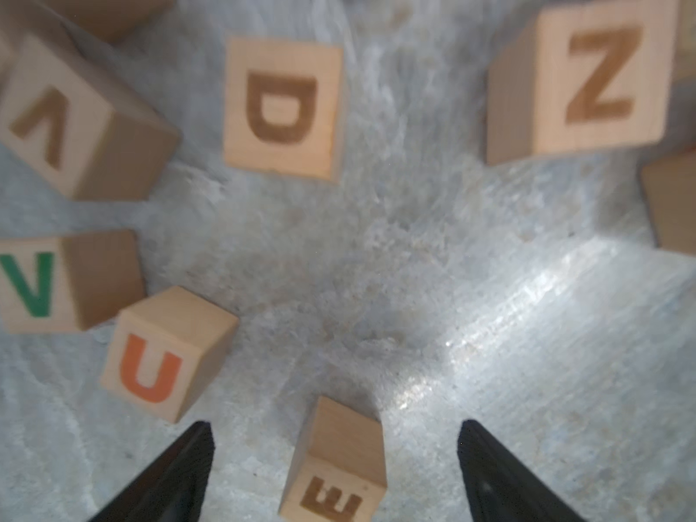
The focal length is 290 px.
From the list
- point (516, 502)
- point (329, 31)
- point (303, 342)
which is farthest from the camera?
point (303, 342)

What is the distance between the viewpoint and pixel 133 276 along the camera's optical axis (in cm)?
11.3

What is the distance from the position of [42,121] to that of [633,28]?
151 millimetres

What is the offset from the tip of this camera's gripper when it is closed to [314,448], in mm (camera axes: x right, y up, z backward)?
(-8, -9, -5)

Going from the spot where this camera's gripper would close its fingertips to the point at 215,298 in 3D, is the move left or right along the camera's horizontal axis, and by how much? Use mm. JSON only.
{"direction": "left", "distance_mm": 52}

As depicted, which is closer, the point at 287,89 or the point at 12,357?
the point at 287,89

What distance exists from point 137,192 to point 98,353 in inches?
2.95

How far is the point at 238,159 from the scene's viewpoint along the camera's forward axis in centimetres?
7.9

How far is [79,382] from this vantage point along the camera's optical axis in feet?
0.43

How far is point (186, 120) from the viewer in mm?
106

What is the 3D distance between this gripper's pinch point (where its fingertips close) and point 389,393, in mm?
35

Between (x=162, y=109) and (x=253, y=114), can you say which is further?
(x=162, y=109)

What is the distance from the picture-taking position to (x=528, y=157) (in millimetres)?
78

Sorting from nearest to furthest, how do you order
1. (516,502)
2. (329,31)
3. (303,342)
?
1. (516,502)
2. (329,31)
3. (303,342)

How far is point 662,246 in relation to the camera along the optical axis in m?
0.10

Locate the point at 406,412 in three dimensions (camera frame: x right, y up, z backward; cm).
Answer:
(2.4, -6.0, -12.3)

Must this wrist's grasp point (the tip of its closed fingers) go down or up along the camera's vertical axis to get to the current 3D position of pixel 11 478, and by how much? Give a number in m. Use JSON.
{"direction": "down", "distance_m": 0.056}

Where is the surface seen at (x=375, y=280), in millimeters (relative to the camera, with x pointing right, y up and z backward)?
(10, -7, -113)

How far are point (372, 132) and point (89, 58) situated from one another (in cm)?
10.5

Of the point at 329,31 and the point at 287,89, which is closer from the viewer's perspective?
the point at 287,89

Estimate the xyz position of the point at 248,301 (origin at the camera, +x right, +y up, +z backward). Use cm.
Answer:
(-4.1, -1.6, -11.8)

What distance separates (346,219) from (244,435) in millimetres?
103

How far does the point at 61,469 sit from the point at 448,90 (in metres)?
0.24

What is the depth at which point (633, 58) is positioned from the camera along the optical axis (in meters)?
0.07

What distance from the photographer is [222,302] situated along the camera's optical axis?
0.390 feet

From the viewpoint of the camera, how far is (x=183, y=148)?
0.11m

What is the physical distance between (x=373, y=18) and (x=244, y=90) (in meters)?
0.05
